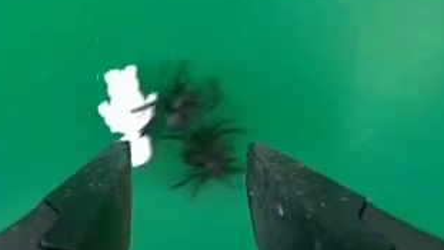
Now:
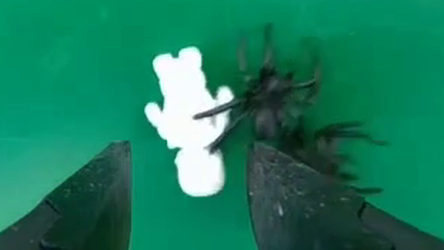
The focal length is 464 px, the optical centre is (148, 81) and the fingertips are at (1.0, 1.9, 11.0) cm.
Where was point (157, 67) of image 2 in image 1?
[107, 78]
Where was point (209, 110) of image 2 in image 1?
[140, 106]
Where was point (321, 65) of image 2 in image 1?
[219, 85]
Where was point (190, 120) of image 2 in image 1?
[129, 113]
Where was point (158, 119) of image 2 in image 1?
[104, 110]
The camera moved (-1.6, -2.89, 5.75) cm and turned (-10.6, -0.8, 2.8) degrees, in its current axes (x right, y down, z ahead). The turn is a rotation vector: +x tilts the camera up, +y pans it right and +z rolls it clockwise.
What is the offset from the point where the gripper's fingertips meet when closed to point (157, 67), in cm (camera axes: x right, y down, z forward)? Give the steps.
Same point in image 1: (107, 78)
Lens distortion: small
With the camera's turn undone = (107, 78) rotated by (10.6, 0.8, -2.8) degrees = (111, -7)
Disparity in y = -7 - 67 = -74 px
Pixels from centre = -7 - 81 = -88 px
Depth = (focal length * move down - pixels from centre * move ahead) / disparity = (464 * (-2.89) - (-88) * 5.75) / (-74) = (-1340.96 - (-506)) / (-74) = -834.96 / (-74) = 11.3 cm
Right of the camera = (x - centre x) * depth / focal length = (157 - 148) * 11.3 / 464 = 0.2 cm
Down from the camera = (y - centre y) * depth / focal length = (67 - 81) * 11.3 / 464 = -0.3 cm
Offset = (right, down, depth) - fingertips = (0.2, -0.3, 11.3) - (1.0, 1.9, 11.0) = (-0.8, -2.2, 0.3) cm
Between the fingers? no
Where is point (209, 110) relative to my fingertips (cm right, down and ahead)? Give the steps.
Same point in image 1: (140, 106)
Lens distortion: small
With the camera's turn undone = (140, 106) rotated by (10.6, 0.8, -2.8) degrees = (146, 20)
Disparity in y = 20 - 110 = -90 px
Pixels from centre = 20 - 81 = -61 px
Depth = (focal length * move down - pixels from centre * move ahead) / disparity = (464 * (-2.89) - (-61) * 5.75) / (-90) = (-1340.96 - (-350.75)) / (-90) = -990.21 / (-90) = 11.0 cm
Right of the camera = (x - centre x) * depth / focal length = (209 - 148) * 11.0 / 464 = 1.4 cm
Down from the camera = (y - centre y) * depth / focal length = (110 - 81) * 11.0 / 464 = 0.7 cm
Offset = (right, down, depth) - fingertips = (1.4, 0.7, 11.0) - (1.0, 1.9, 11.0) = (0.4, -1.2, 0.0) cm
Between the fingers? maybe
